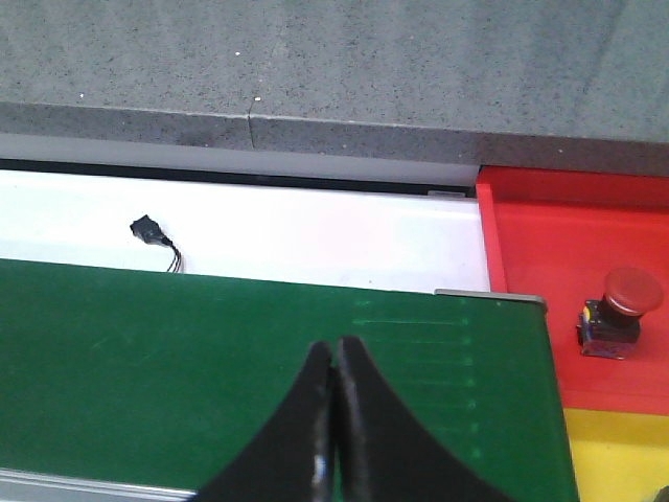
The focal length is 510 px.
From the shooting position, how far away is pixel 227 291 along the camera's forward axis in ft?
1.225

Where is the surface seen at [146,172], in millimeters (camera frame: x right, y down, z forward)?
(-208, -74, 561)

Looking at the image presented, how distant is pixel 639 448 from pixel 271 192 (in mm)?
385

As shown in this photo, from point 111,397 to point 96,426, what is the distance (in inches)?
0.72

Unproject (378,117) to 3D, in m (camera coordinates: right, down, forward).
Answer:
(0.037, -0.111, 0.466)

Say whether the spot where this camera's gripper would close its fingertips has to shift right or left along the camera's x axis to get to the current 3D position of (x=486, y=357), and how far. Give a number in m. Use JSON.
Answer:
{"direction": "right", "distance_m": 0.097}

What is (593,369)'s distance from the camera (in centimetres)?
39.8

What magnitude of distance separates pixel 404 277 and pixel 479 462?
19.4 centimetres

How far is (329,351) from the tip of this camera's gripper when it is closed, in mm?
14

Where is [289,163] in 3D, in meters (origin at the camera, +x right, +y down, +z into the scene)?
(-0.050, -0.078, 0.526)

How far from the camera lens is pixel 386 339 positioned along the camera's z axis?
0.345 meters

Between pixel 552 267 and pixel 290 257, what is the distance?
23.9 centimetres

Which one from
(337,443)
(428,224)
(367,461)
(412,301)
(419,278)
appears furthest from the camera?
(428,224)

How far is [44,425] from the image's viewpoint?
0.313m

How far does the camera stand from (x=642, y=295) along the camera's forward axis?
0.357m

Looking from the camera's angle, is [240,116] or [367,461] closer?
[367,461]

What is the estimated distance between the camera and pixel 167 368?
0.336 metres

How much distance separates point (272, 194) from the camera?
537 mm

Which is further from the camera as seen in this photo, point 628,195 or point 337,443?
point 628,195

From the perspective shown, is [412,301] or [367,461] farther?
[412,301]

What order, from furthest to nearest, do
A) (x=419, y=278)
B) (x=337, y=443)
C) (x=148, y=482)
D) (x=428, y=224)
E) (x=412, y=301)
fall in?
(x=428, y=224) > (x=419, y=278) > (x=412, y=301) > (x=148, y=482) > (x=337, y=443)

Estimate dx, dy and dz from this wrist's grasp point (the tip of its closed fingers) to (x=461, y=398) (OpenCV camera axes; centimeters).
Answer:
(7.6, 6.7, 20.1)

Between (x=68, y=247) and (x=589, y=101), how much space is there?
50.6 centimetres

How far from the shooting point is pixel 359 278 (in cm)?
46.3

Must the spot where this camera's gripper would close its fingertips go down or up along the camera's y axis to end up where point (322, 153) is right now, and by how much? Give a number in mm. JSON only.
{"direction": "up", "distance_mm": 115}

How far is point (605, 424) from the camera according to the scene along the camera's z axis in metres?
0.353

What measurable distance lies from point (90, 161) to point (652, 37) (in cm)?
62.2
